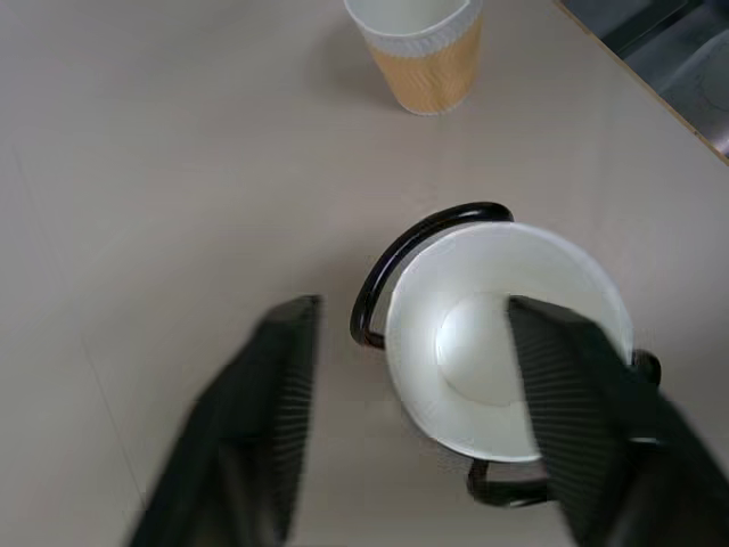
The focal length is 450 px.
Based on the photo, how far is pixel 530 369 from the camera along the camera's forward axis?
3.66 inches

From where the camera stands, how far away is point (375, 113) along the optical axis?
0.285 m

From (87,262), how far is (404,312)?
26.1cm

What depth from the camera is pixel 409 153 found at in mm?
275

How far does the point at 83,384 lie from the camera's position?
0.304 m

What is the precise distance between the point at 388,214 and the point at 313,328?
177mm

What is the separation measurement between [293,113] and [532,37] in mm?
157

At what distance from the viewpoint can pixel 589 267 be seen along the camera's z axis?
147 mm

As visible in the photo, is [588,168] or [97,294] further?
[97,294]

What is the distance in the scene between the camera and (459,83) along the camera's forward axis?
24.9cm

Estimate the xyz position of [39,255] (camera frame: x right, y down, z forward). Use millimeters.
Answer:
(-245, -15, 334)

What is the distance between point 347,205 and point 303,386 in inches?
8.03

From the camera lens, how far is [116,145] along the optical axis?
0.333m

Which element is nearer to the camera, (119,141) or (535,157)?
(535,157)

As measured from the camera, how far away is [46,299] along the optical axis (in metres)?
0.325

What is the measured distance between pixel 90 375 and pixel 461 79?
0.306 metres

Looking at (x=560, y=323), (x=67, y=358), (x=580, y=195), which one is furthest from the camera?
(x=67, y=358)

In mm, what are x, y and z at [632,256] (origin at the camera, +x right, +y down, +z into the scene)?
(143, -10, 234)

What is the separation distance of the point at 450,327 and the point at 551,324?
0.420ft

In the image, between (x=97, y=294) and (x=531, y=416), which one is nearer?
(x=531, y=416)

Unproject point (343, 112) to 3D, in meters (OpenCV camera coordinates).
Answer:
(-0.013, -0.106, 0.290)

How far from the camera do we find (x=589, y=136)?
250mm

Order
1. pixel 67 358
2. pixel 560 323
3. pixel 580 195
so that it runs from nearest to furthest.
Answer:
1. pixel 560 323
2. pixel 580 195
3. pixel 67 358
